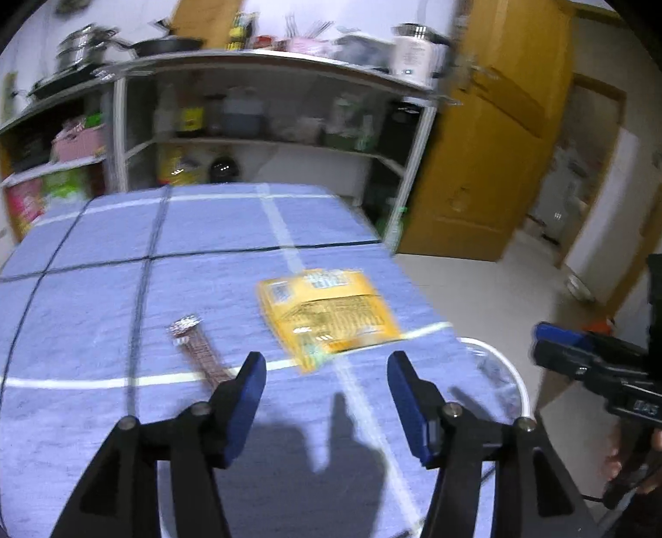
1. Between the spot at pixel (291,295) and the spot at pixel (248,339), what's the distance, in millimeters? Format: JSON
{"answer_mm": 53}
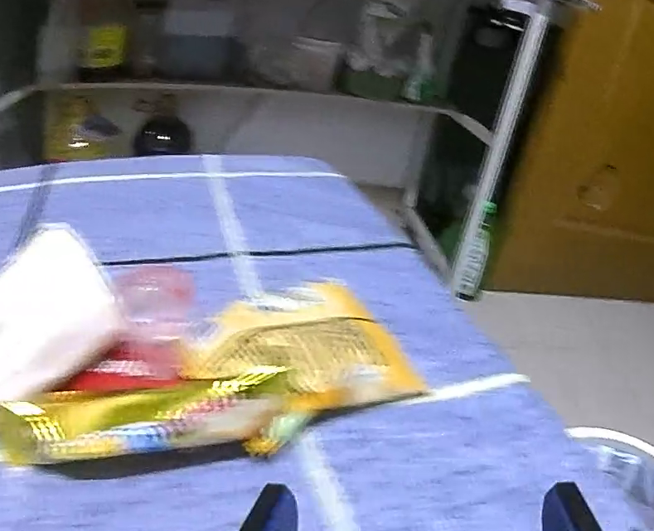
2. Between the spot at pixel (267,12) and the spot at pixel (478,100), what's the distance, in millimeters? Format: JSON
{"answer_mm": 557}
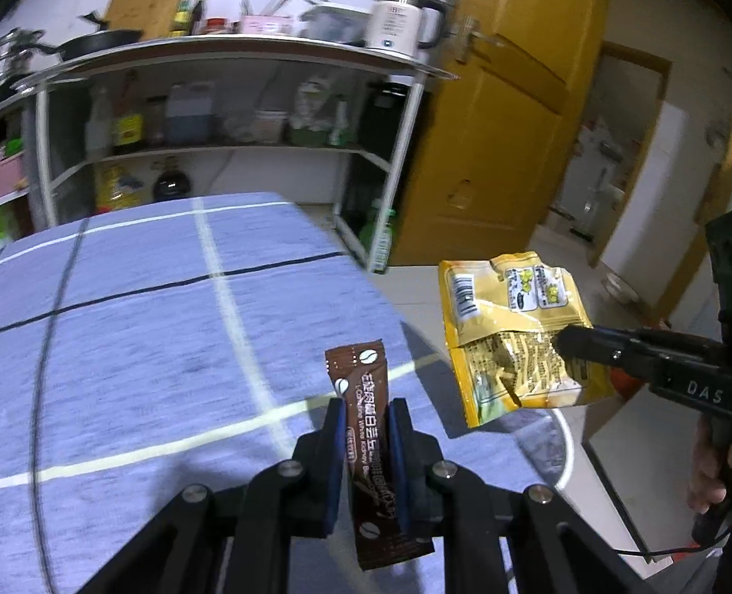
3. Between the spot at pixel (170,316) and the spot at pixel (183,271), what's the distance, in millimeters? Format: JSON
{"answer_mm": 64}
